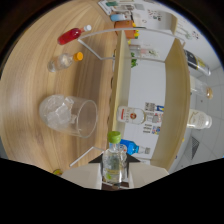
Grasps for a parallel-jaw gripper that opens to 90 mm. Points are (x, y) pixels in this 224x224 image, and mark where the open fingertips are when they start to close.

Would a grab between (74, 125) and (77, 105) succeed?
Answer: No

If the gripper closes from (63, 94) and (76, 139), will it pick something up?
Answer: Yes

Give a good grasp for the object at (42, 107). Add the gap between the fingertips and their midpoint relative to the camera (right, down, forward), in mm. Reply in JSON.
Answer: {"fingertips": [[70, 139], [79, 92]], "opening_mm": 85, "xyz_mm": [-65, 6, 140]}

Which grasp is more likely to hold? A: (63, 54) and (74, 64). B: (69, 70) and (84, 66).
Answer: A

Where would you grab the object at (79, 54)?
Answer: [[68, 51], [71, 67]]

